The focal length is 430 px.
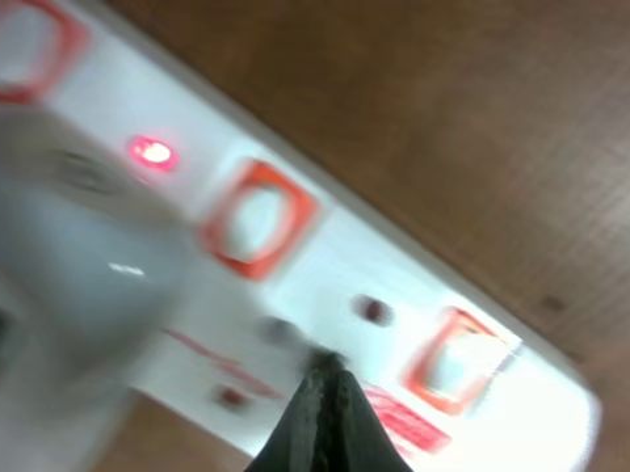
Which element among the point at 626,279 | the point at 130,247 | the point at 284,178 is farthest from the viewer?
the point at 626,279

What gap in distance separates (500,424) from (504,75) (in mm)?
80

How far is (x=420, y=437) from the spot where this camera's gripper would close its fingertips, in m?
0.024

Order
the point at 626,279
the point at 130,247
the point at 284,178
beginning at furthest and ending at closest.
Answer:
the point at 626,279
the point at 284,178
the point at 130,247

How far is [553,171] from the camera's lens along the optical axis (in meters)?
0.100

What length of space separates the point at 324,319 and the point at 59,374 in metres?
0.048

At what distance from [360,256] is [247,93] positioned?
0.156 feet

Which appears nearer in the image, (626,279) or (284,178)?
(284,178)

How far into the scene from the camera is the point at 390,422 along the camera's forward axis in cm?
9.8

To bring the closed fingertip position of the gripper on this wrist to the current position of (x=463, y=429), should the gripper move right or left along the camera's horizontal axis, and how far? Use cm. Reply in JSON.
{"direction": "right", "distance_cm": 3.1}

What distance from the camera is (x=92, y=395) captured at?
2.82 inches

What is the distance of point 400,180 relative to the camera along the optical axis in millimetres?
105

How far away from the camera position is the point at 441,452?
3.92 inches

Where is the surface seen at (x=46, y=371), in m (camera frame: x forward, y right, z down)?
(0.062, -0.038, 0.019)

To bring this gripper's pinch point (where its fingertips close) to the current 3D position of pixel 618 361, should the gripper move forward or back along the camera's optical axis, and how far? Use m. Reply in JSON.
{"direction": "forward", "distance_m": 0.021}

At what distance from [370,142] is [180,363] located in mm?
68

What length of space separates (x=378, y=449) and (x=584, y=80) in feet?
0.295

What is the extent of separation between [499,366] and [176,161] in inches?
3.22

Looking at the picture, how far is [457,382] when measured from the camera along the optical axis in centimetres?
9.4

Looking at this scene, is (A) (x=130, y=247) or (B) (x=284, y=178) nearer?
(A) (x=130, y=247)

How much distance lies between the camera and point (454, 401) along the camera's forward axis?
0.095 metres

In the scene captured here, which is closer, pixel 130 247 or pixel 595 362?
pixel 130 247

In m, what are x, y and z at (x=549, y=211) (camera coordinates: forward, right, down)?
(0.104, 0.059, -0.006)

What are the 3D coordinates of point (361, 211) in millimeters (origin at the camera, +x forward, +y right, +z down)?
(96, 11, -6)

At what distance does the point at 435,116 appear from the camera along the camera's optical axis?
0.099 m

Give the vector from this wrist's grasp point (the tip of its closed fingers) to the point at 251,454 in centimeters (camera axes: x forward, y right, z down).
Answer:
(1.3, -2.0, 2.0)

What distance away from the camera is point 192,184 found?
84 millimetres
